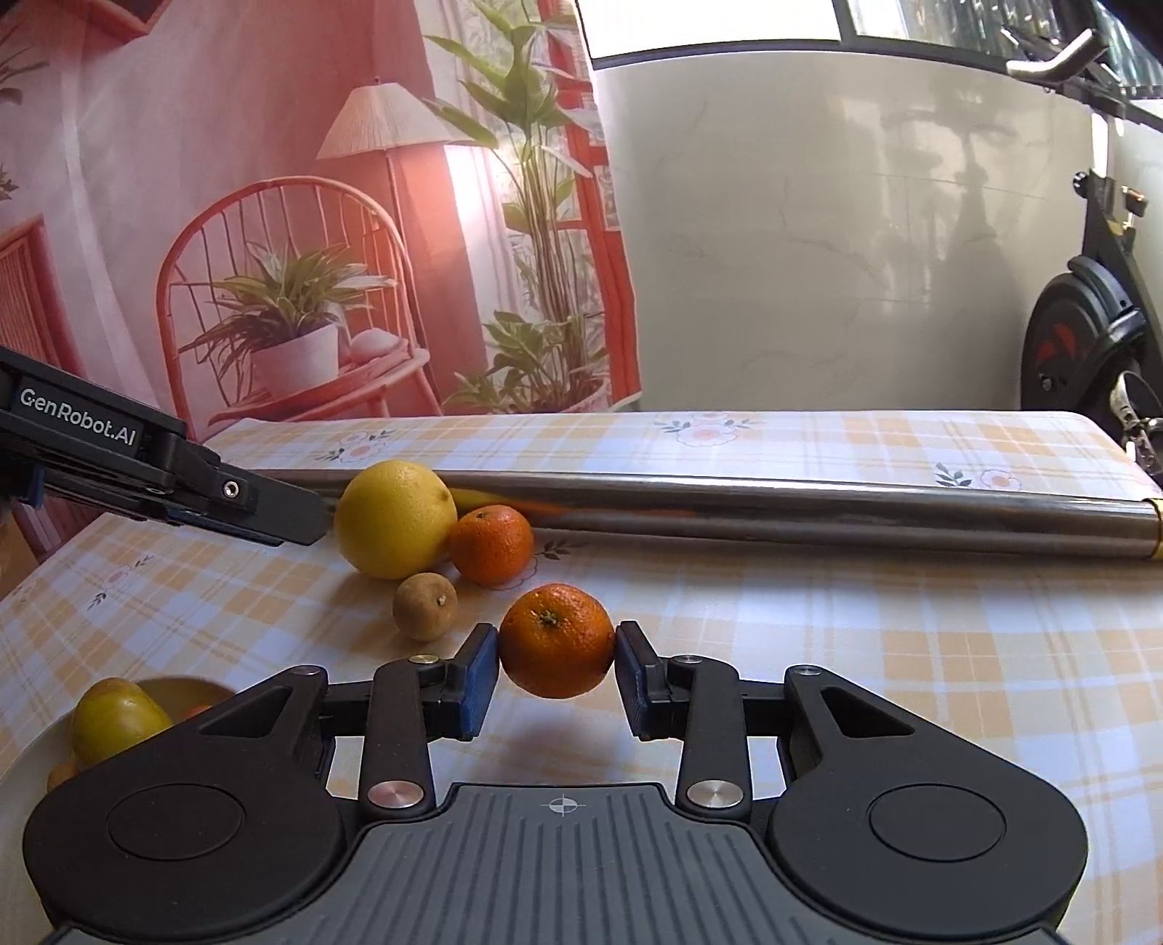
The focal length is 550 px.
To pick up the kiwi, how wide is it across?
2.7 cm.
